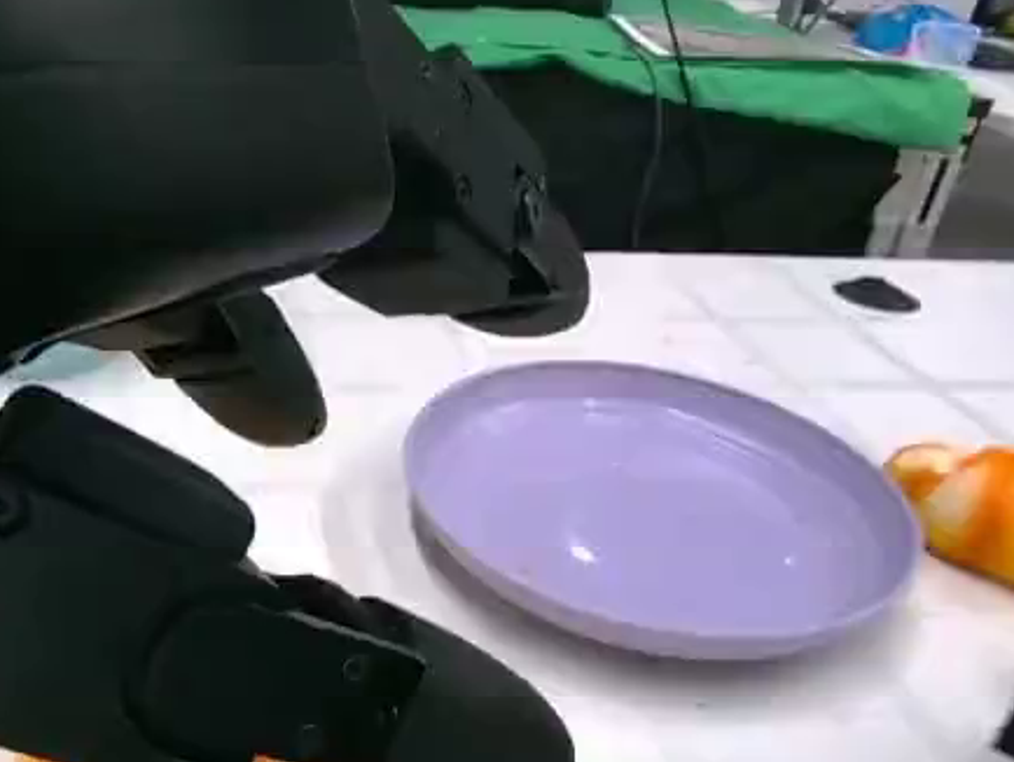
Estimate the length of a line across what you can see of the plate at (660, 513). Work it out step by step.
Actual span: about 18.6 cm
Opposite edges: (408, 441), (906, 584)
Span in pixels = sqrt((906 - 408)^2 + (584 - 441)^2) = 518 px
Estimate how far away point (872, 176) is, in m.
0.918
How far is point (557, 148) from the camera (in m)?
0.864
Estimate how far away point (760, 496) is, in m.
0.390
